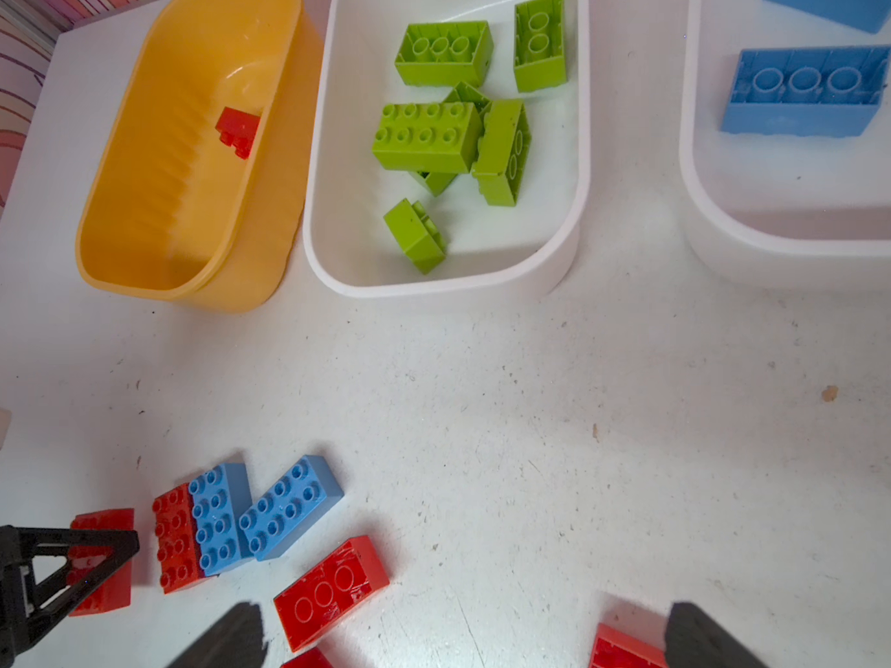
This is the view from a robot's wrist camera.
On the screen, which way vertically is the light blue brick near (296, 503) from the yellow-orange container near (187, 228)? Up or down?
down

Is the light blue brick near (296, 503) located left of the jaws in this frame?
yes

Quick question: if the gripper goes left, does it move away from the yellow-orange container near (187, 228)?
no

